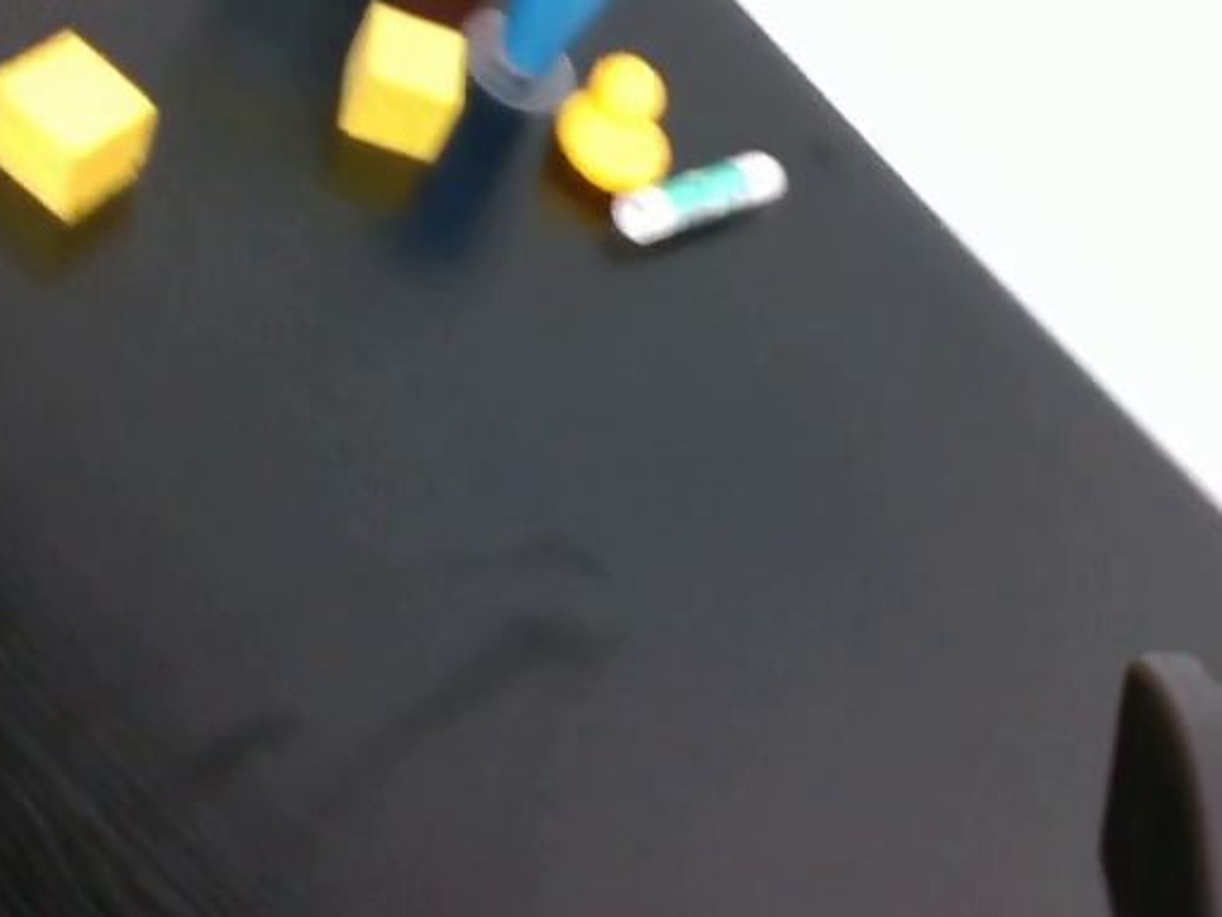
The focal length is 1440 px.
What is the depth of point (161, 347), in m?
0.484
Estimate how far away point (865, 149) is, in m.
0.731
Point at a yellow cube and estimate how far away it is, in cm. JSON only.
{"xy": [70, 122], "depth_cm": 46.7}
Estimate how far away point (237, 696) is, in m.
0.437
